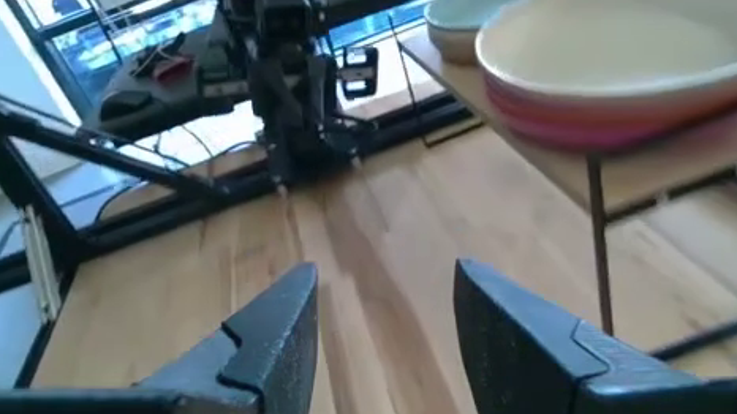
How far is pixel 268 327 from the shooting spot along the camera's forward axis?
0.237ft

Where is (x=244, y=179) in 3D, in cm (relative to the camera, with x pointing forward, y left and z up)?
(73.3, 17.9, 4.0)

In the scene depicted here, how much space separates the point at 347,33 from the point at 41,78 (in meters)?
2.782

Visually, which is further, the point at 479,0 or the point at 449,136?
the point at 449,136

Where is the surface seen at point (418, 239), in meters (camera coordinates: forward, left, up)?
(0.551, -0.052, -0.034)

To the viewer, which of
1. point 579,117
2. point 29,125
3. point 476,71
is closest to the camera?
point 579,117

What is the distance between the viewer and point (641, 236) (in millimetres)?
470

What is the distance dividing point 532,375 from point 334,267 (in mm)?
481

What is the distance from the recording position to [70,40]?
3094 millimetres

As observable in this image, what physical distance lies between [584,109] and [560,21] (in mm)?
149

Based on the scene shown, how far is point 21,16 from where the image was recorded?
2925mm

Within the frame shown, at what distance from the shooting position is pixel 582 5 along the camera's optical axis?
41.9cm

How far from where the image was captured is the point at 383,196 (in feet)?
2.076

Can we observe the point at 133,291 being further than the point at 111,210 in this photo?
No

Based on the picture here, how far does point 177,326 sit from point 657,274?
0.457 m

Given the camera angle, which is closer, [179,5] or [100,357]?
[100,357]

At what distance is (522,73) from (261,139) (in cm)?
54.5

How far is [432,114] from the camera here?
733 mm

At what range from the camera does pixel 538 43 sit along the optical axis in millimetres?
403

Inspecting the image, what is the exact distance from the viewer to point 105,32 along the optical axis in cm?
300.4

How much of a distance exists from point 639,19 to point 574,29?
0.046 metres

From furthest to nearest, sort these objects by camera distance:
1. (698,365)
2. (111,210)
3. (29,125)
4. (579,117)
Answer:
(111,210) > (29,125) > (698,365) > (579,117)

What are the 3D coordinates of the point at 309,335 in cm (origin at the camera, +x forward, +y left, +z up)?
(8.8, 1.0, -2.2)
